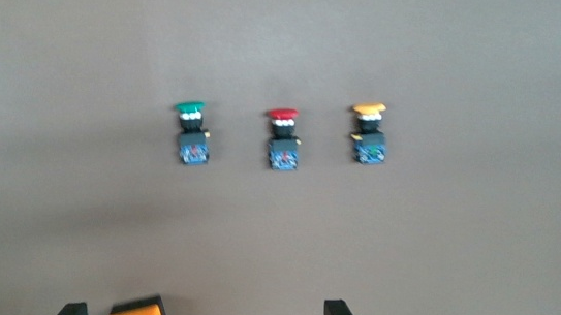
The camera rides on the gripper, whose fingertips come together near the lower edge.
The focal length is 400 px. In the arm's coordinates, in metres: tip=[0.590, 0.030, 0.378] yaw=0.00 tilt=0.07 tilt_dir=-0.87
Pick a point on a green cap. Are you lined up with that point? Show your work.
Green cap: at (192, 106)
Going straight down, the gripper lands at: (208, 162)
Gap right in the picture ≈ -0.018 m
Gap up in the picture ≈ 0.071 m
Picture right, in the arm's axes = (cos(yaw), sin(yaw)) = (cos(0.00), sin(0.00)) = (1.000, 0.000)
Picture up, in the arm's axes = (-sin(yaw), cos(yaw)) = (0.000, 1.000)
Move = gap right × picture right + gap up × picture up = -0.018 × (1.000, 0.000) + 0.071 × (0.000, 1.000) = (-0.018, 0.071) m
New position = tip + move = (0.590, 0.030) + (-0.018, 0.071) = (0.572, 0.101) m
Length of the move = √((-0.018)² + 0.071²) = 0.073 m
Lined up (within 0.02 m)? 0.073 ≥ 0.02, so no
